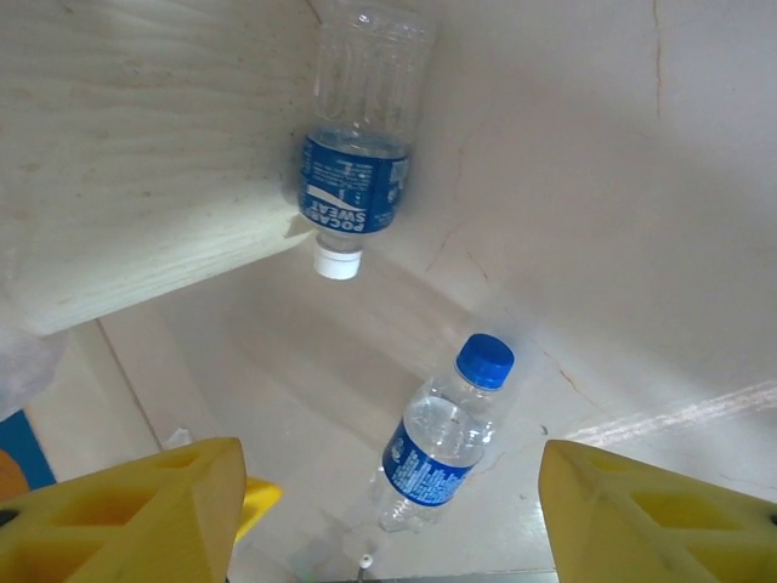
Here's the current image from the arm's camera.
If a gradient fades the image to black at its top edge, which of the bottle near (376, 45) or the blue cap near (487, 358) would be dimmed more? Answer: The bottle
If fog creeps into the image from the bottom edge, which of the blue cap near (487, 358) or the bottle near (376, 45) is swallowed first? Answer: The blue cap
